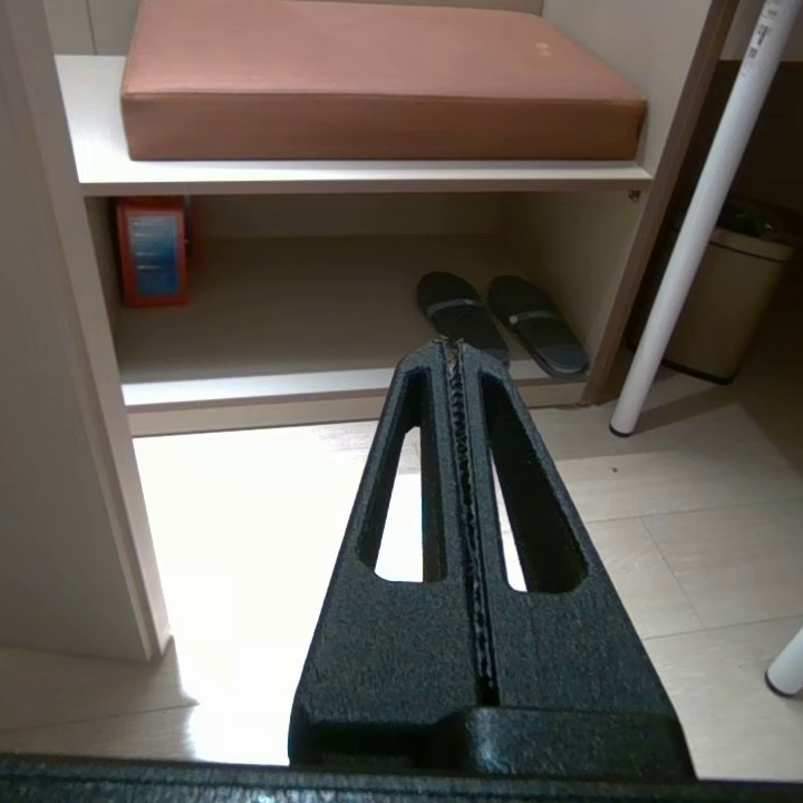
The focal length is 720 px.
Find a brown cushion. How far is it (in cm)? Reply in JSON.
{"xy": [377, 78], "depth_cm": 94.2}
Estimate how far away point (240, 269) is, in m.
1.396
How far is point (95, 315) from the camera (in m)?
0.571
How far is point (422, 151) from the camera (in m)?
0.970
